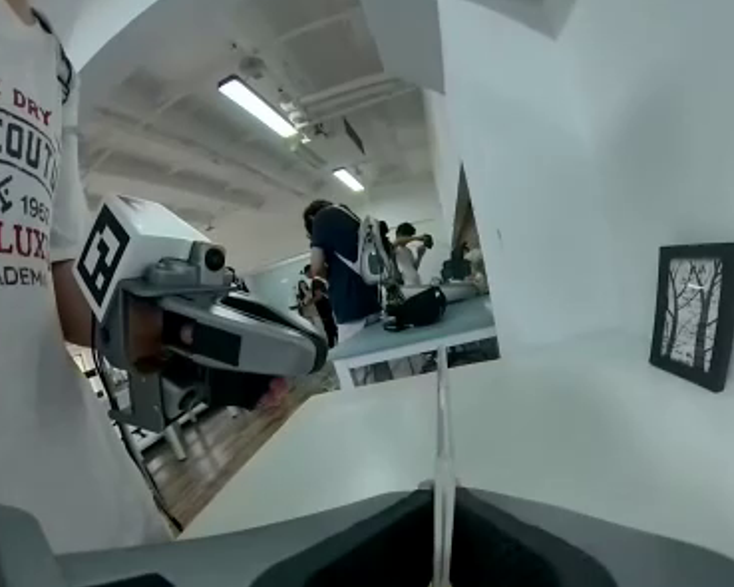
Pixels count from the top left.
[request] Point column 627, row 365 and point column 410, row 197: which one is nearer to the camera?
[reply] Point column 627, row 365
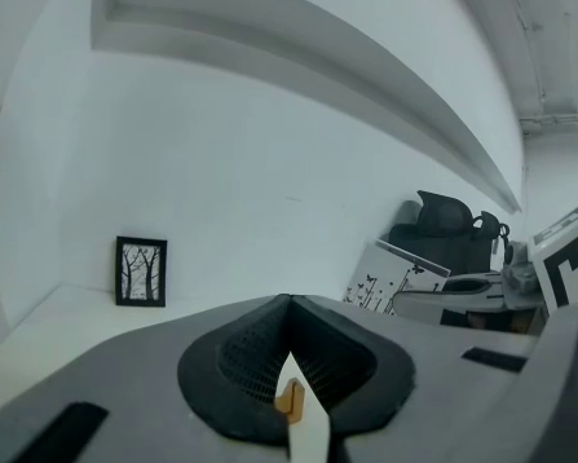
[request] Point column 283, row 273 and point column 265, row 142: which one is nearer to the camera?
[reply] Point column 265, row 142
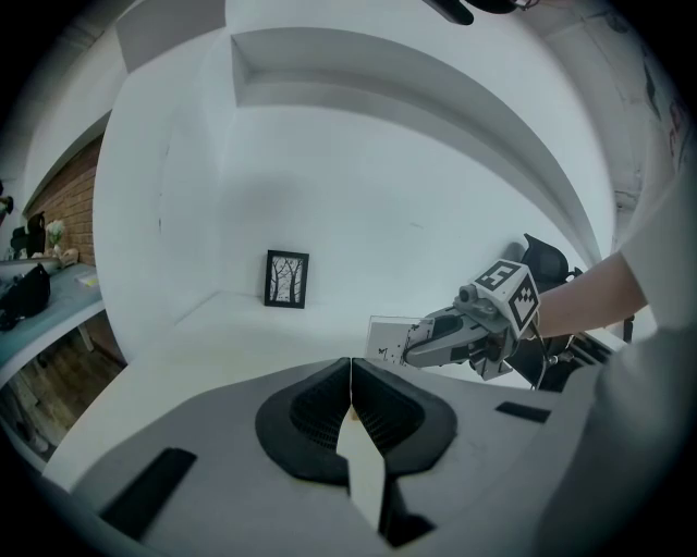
[request] Point column 239, row 149 and point column 455, row 346: which one is nearer to the camera?
[reply] Point column 455, row 346
